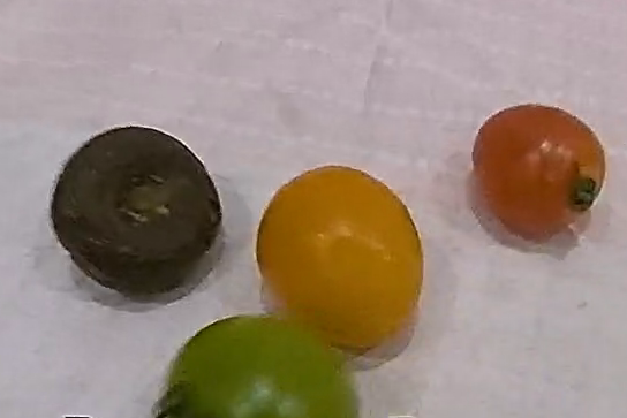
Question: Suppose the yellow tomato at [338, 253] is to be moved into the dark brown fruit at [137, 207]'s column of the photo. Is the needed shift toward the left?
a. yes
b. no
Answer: a

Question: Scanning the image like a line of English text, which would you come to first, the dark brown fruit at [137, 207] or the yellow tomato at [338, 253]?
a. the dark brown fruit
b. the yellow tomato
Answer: a

